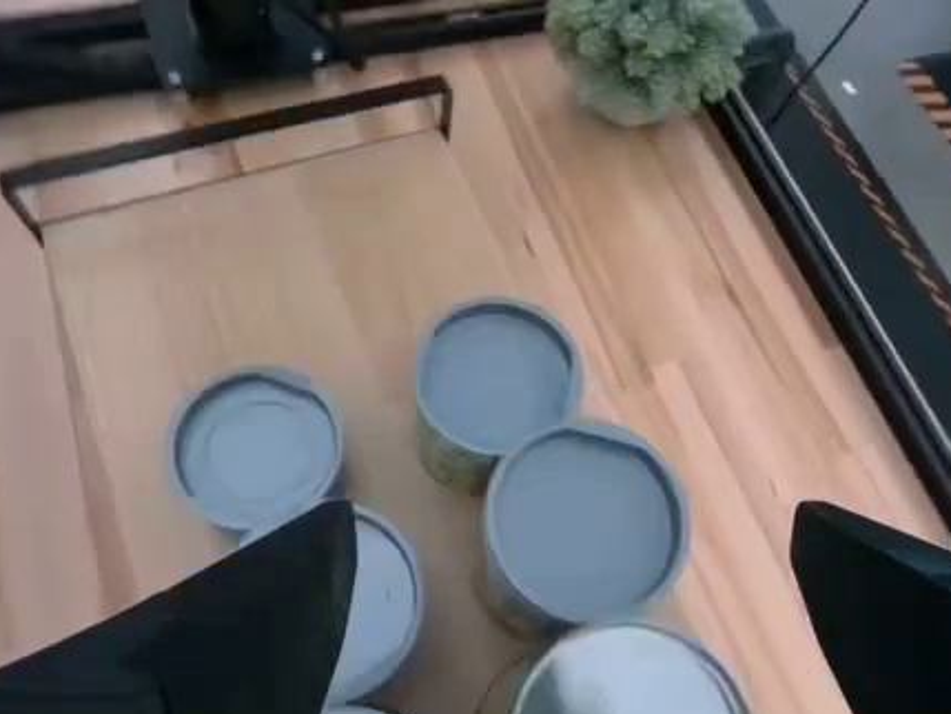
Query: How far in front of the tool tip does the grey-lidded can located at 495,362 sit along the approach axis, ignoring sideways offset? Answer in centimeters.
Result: 16.5 cm
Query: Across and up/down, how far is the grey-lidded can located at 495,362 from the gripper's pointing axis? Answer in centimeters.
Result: 1.9 cm left; 2.5 cm down
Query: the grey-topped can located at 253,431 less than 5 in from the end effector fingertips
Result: no
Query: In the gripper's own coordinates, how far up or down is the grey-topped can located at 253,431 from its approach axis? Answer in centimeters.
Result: 4.9 cm down
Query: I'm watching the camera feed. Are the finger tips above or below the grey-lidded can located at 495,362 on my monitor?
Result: below
